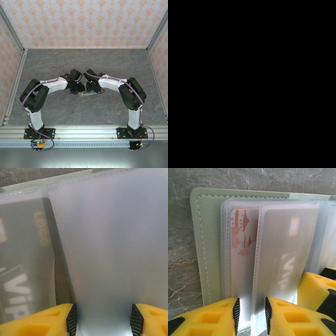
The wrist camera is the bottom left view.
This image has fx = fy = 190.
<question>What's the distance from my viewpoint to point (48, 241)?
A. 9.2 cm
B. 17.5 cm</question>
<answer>A.</answer>
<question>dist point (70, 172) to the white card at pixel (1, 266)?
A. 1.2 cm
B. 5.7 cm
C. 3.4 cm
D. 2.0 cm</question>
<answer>B.</answer>
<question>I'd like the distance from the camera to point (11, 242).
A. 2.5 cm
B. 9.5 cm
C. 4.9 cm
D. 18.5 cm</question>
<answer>B.</answer>
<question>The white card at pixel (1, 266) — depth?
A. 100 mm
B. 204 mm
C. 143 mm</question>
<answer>A.</answer>
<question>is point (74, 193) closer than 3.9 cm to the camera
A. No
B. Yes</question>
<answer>A.</answer>
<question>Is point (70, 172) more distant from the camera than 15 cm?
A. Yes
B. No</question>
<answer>B.</answer>
